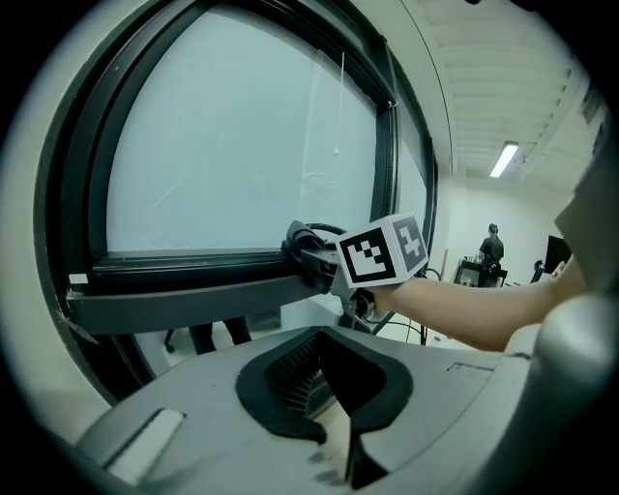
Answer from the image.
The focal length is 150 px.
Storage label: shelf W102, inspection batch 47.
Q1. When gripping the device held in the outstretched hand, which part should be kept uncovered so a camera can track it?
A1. the patterned marker faces

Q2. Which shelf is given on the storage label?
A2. W102

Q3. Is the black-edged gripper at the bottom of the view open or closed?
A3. open

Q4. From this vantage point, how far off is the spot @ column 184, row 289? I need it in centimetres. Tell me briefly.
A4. That's 16.5 centimetres.

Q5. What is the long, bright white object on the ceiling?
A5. a light fixture

